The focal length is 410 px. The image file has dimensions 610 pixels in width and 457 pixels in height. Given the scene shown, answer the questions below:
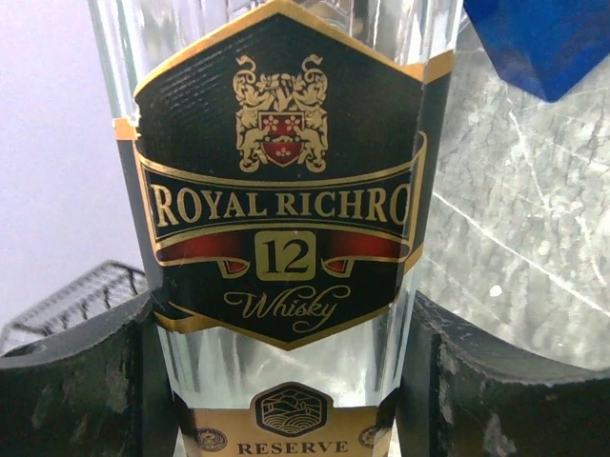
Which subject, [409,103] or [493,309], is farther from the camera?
[493,309]

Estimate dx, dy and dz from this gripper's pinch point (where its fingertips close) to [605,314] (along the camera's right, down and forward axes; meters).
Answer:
(0.167, 0.028, 0.069)

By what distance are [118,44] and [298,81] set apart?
1.21 inches

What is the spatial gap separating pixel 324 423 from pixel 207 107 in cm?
7.8

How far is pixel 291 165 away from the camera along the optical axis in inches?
2.87

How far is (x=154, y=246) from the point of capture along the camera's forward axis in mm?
84

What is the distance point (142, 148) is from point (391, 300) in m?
0.058

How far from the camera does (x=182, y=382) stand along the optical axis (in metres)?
0.099

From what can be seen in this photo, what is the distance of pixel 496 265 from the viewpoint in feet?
0.884

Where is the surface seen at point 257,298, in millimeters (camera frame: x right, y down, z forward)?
(-10, 15, 86)

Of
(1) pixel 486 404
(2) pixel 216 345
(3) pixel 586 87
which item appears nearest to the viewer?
(1) pixel 486 404

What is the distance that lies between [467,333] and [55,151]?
1.847ft

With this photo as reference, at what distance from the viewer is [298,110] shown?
69 millimetres

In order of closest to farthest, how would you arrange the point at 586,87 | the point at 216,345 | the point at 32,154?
the point at 216,345 → the point at 586,87 → the point at 32,154

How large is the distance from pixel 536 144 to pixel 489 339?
0.818 feet

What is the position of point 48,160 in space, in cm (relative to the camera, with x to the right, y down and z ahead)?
(-32.0, -8.5, 51.3)

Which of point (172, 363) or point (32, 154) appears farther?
point (32, 154)

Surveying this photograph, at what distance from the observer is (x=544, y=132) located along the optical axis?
288 mm

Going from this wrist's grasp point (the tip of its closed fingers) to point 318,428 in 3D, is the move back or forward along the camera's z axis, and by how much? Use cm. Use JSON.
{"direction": "back", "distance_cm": 4.8}

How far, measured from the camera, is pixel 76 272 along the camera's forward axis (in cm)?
55.4

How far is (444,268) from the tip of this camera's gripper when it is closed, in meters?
0.178

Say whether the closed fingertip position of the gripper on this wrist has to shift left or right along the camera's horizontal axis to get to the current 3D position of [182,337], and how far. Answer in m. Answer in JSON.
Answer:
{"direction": "left", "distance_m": 0.024}

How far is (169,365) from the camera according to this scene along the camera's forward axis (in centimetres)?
10.1

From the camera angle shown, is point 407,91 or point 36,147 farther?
point 36,147

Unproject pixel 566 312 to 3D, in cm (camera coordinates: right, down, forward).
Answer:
(14.9, 4.8, 23.1)

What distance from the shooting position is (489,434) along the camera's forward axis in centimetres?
6.3

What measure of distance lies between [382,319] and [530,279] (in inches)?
8.04
